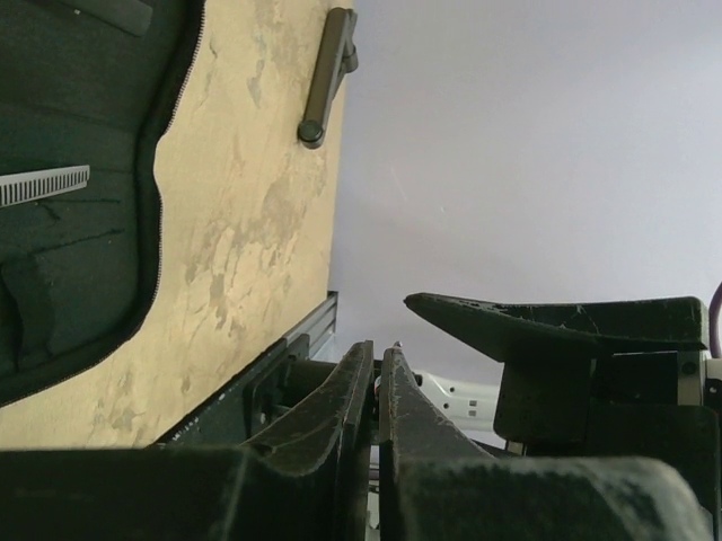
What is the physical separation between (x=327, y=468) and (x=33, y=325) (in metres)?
0.18

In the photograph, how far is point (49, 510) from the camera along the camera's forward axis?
0.106 feet

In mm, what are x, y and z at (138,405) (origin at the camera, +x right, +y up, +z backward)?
(-131, -80, -298)

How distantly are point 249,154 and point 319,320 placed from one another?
1.197 feet

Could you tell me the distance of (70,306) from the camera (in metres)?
0.22

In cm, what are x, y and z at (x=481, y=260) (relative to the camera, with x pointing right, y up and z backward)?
(19.6, 1.5, -77.5)

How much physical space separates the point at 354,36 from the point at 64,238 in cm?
65.4

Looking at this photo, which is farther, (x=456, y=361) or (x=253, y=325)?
(x=456, y=361)

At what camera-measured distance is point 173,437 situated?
1.112 ft

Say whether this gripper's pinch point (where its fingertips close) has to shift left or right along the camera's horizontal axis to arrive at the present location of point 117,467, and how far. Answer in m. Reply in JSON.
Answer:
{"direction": "left", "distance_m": 0.022}

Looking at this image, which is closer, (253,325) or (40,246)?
(40,246)

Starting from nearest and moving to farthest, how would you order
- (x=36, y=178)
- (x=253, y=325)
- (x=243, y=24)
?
1. (x=36, y=178)
2. (x=243, y=24)
3. (x=253, y=325)

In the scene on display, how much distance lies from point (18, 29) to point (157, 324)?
17.6 centimetres

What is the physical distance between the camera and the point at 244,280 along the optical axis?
441mm

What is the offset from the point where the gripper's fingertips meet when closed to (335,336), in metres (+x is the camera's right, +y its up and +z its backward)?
(-0.048, -0.089, -0.701)

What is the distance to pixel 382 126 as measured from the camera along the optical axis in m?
0.77

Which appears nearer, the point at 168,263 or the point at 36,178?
the point at 36,178

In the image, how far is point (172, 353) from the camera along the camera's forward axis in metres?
0.33

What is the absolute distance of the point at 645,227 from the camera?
0.72 meters

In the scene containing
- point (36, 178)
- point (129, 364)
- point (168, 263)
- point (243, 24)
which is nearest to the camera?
point (36, 178)

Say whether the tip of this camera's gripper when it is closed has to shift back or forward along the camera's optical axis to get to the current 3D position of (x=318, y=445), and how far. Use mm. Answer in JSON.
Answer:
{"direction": "back", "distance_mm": 73}

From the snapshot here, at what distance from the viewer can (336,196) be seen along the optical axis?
0.80 metres

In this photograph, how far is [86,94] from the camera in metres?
0.21

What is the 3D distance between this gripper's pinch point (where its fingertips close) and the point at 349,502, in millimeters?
70

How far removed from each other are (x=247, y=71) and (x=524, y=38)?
1.655 ft

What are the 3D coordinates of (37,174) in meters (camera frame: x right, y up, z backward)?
(-0.122, 0.037, -0.194)

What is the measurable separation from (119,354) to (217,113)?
178 mm
